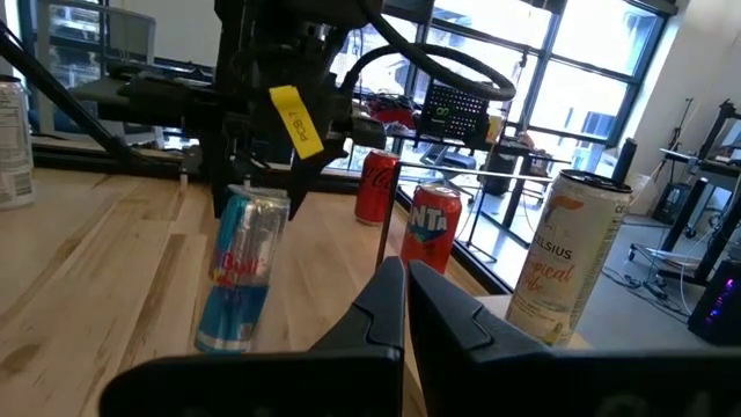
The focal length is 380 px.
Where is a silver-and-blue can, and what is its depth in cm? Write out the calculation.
Position in the image: (256, 212)
Opposite edges: (211, 263), (269, 278)
Size in pixels = sqrt((269 - 211)^2 + (278 - 263)^2) = 60 px
True size: about 4.5 cm
Depth = focal length * true size / size in pixels = 380 * 4.5 / 60 = 28.5 cm
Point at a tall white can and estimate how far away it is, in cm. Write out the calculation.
Position in the image: (16, 158)
Opposite edges: (17, 78), (17, 206)
Size in pixels = 206 - 78 = 128 px
True size: about 15.5 cm
Depth = focal length * true size / size in pixels = 380 * 15.5 / 128 = 46.0 cm
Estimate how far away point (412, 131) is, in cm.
271.3
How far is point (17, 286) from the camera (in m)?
0.342
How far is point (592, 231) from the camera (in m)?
0.282
